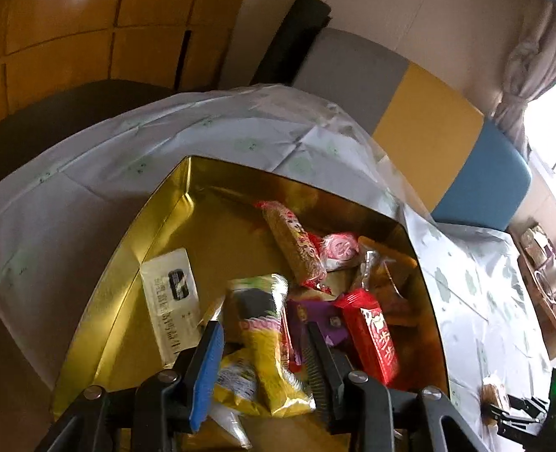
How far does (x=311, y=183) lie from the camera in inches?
15.62

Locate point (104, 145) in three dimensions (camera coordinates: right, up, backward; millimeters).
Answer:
(-260, 134, -315)

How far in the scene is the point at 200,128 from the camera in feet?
1.33

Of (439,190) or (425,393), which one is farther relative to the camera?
(439,190)

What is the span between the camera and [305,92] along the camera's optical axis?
3.033 ft

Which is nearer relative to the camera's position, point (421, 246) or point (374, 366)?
point (374, 366)

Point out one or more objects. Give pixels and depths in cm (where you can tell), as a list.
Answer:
- yellow snack packet (263, 343)
- dark chair (38, 134)
- gold-lined box (109, 309): 14.7 cm
- red packet (372, 335): 18.2 cm
- white sachet (171, 297): 17.7 cm

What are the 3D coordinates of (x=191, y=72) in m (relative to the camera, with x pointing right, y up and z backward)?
(-0.399, 0.759, -1.036)

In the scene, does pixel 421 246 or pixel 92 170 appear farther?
pixel 421 246

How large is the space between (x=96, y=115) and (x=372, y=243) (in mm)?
551

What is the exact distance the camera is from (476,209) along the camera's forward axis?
33.39 inches

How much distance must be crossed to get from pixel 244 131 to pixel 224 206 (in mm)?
216

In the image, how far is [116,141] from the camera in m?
0.33

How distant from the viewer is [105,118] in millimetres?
391

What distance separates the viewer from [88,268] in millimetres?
182

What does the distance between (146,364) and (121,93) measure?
64.4 cm

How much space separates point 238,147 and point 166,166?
0.431ft

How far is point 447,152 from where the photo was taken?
0.82 meters
